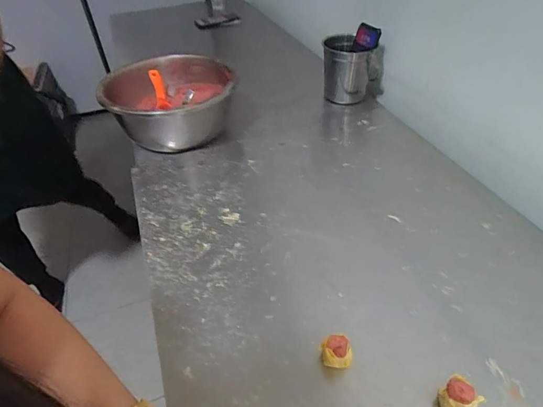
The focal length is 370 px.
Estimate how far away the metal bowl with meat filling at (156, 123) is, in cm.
83.6
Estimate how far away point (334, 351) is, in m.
0.425
